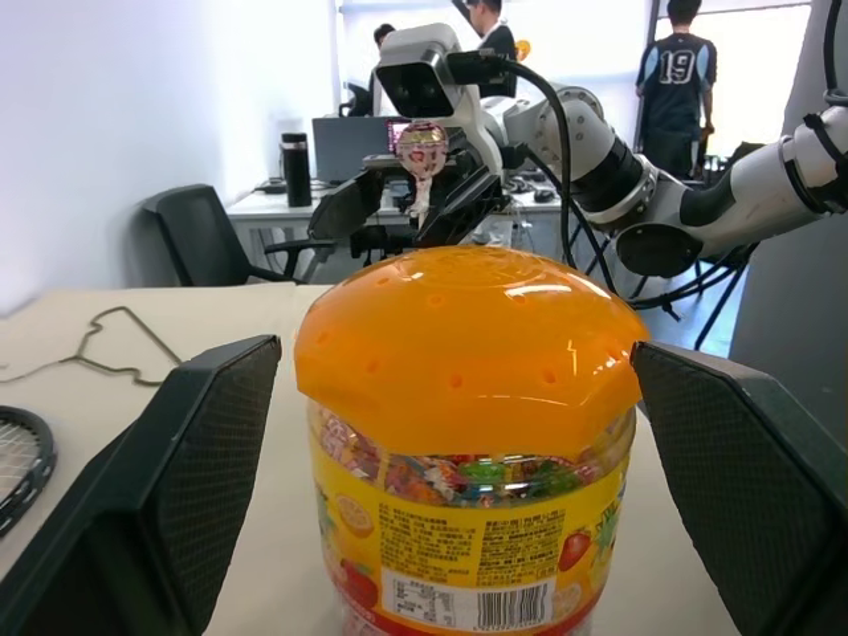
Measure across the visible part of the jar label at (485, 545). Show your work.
Physical size ≈ 11.2 cm
Opposite edges: (321, 532), (611, 556)
Size in pixels = sqrt((611 - 321)^2 + (556 - 532)^2) = 291 px
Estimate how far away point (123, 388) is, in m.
0.517
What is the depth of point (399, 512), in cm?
16.8
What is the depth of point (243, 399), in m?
0.080
